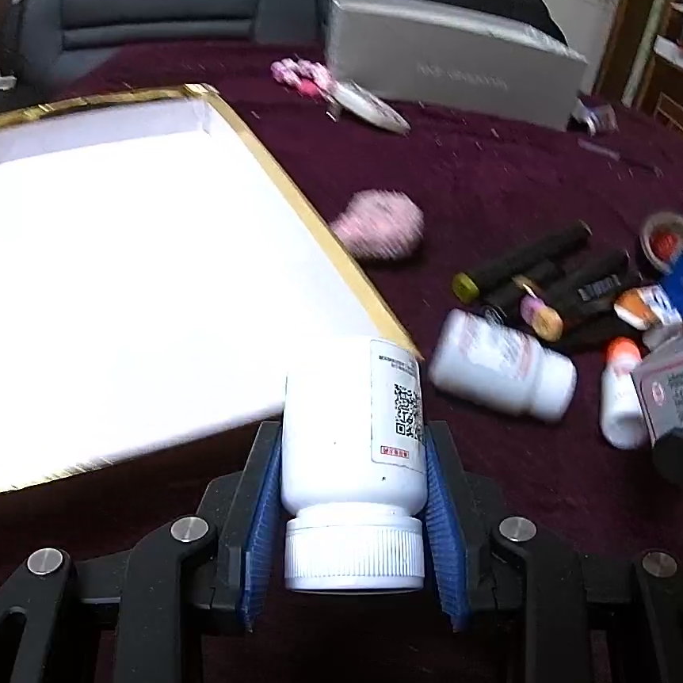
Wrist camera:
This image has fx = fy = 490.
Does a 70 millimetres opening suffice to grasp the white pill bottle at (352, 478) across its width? yep
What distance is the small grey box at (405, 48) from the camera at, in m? 0.445 metres
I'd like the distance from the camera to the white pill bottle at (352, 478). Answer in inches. 3.6 inches
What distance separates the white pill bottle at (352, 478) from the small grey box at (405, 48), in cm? 47.0 centimetres
